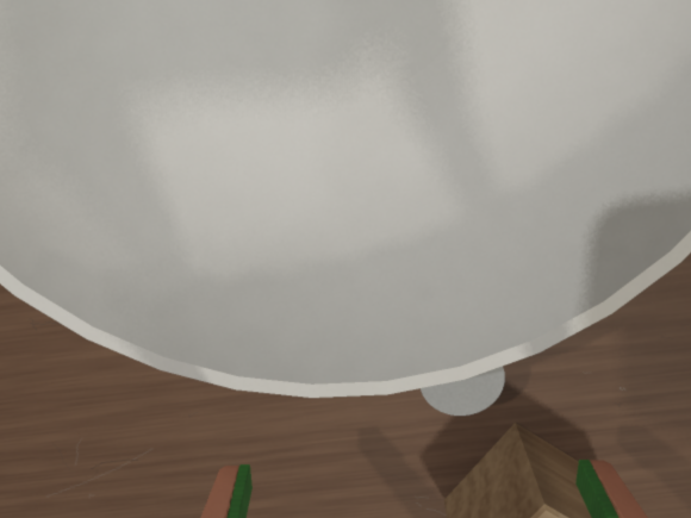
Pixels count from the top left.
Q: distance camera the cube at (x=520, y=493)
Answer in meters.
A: Roughly 0.159 m.
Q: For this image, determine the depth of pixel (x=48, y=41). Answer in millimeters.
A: Roughly 133 mm.
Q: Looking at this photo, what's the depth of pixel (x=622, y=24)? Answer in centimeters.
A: Roughly 12.7 cm.
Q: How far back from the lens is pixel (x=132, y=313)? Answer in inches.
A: Roughly 5.0 in.
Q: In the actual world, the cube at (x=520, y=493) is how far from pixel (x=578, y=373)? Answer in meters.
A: Roughly 0.037 m.
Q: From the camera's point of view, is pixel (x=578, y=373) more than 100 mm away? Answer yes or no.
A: Yes.
